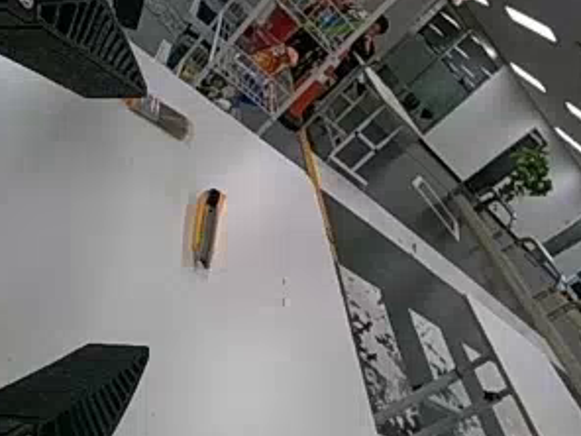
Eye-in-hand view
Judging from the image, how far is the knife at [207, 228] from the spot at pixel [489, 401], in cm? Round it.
about 143 cm
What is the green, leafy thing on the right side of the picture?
A plant
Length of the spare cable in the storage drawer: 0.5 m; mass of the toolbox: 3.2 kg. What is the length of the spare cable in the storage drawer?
0.5 m
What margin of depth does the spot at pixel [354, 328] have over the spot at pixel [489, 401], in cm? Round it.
about 71 cm
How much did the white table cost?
The photo can't show what the table cost, so I can't tell.
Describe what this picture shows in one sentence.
A tilted view past two black gripper fingers shows a white tabletop with a yellow and black utility knife and another item on it, with wire racks, a leafy plant and ceiling lights in the room beyond.
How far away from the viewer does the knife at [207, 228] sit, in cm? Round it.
about 53 cm
